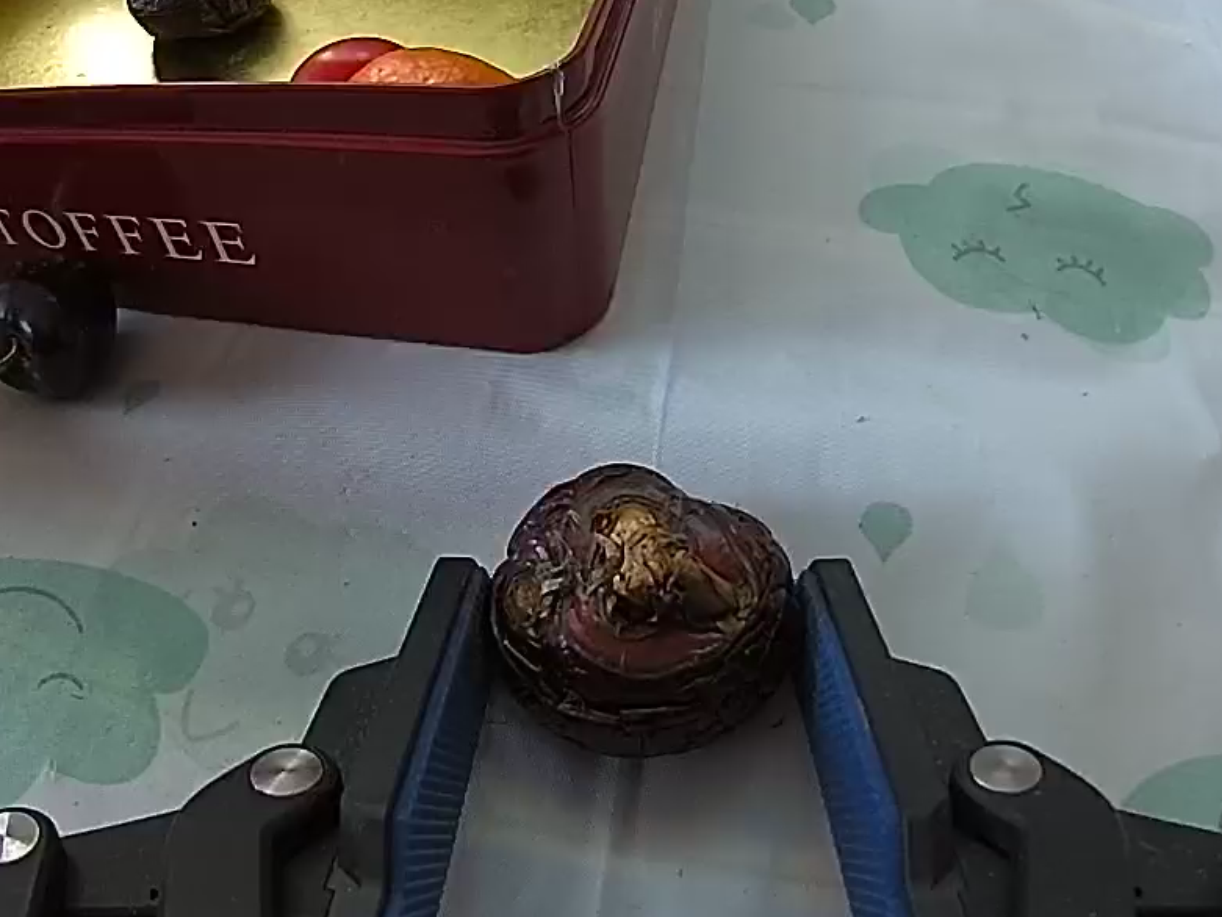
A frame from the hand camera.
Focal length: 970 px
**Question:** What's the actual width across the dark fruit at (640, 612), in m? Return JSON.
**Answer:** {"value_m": 0.036}

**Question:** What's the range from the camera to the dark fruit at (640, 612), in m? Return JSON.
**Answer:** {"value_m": 0.104}

